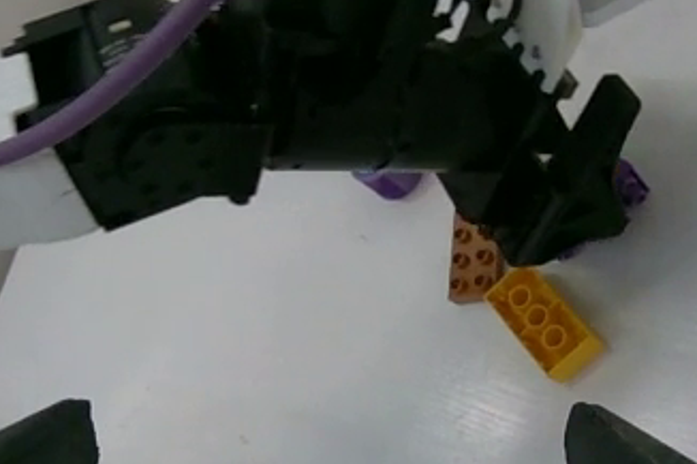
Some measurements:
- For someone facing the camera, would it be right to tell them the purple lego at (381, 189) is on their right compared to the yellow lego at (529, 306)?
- yes
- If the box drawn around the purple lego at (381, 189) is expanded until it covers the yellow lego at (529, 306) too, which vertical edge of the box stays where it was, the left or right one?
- left
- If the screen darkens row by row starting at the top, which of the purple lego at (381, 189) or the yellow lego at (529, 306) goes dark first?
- the purple lego
